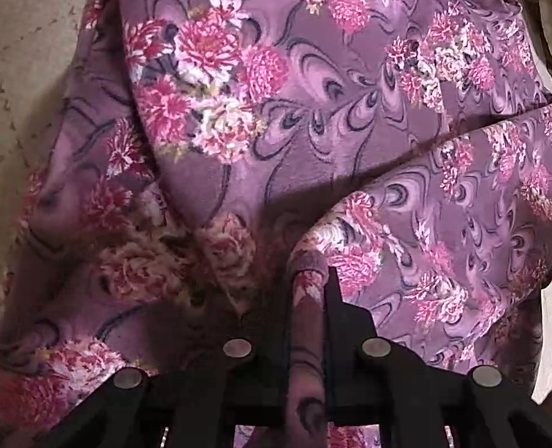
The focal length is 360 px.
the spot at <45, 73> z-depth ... 94 mm
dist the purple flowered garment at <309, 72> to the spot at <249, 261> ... 73 mm
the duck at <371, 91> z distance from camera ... can't see any duck
